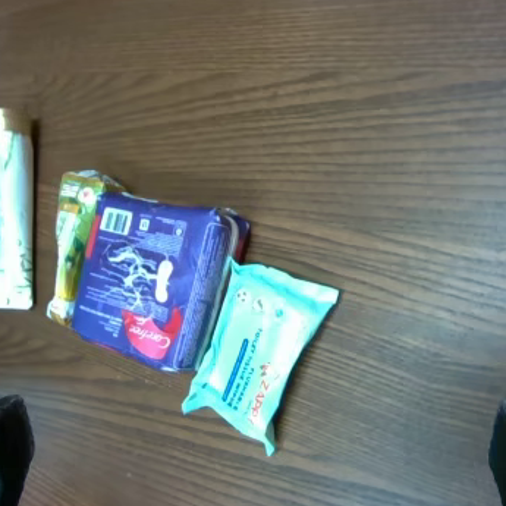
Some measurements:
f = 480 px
Considering the barcode and the purple Carefree pack, which is farther from the gripper's fingertip position?
(a) the barcode (b) the purple Carefree pack
(a) the barcode
Is the barcode located up or down from the pale green plastic pouch, as seen in the picture?
(a) up (b) down
(a) up
In the photo, does the pale green plastic pouch lie right or left of the purple Carefree pack?
(a) left (b) right
(b) right
